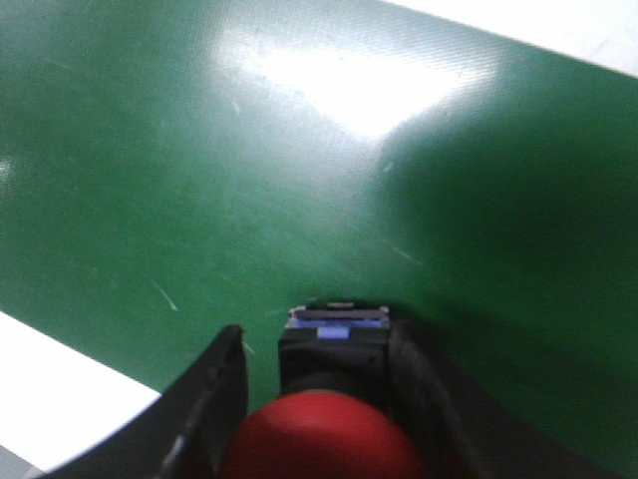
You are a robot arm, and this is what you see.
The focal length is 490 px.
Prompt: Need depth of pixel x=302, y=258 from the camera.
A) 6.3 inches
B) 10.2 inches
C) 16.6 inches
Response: A)

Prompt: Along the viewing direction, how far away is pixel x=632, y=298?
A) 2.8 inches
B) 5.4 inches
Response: B)

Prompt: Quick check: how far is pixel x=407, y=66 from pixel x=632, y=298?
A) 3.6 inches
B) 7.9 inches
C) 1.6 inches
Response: A)

